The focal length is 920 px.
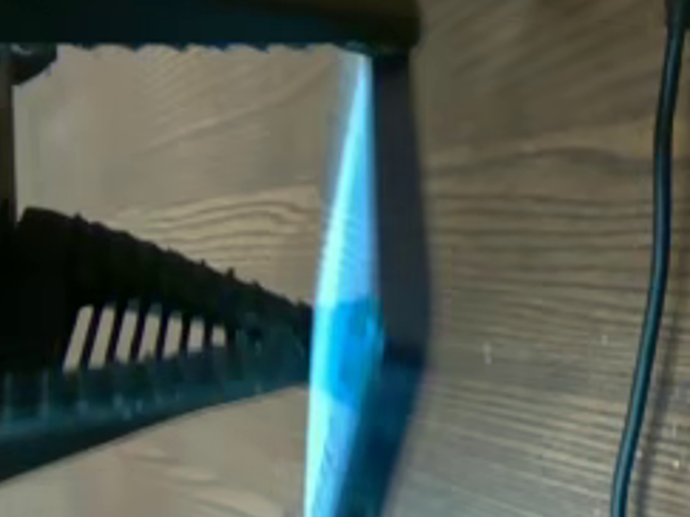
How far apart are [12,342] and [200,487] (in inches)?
16.13

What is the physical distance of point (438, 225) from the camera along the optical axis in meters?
0.342

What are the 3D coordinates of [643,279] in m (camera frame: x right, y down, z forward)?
(0.086, 0.006, 0.257)

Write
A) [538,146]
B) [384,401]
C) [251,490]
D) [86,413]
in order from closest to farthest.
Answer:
[384,401] < [86,413] < [538,146] < [251,490]

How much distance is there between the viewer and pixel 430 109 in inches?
13.42

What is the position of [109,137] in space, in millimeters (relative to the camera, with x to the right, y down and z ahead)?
(-167, -87, 685)

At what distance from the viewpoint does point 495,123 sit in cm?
30.9

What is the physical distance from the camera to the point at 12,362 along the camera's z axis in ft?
0.630

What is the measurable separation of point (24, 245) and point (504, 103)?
0.525 ft

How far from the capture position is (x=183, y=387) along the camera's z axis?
0.621ft

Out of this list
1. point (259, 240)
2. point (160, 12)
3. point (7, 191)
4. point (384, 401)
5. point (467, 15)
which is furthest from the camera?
point (259, 240)

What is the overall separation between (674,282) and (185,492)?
437mm

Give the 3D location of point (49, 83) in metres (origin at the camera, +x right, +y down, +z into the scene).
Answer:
(-0.248, -0.149, 0.815)

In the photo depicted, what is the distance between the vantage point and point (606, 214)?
0.267 meters

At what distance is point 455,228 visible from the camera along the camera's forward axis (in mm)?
333

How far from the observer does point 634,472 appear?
0.267 m

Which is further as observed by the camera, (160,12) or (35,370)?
(35,370)

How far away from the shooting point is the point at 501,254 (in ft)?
1.022

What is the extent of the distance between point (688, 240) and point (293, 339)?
0.113m

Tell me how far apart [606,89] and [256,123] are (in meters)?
0.239

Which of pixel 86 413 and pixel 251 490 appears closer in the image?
pixel 86 413

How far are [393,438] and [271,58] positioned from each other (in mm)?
355

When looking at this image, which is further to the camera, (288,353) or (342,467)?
(288,353)
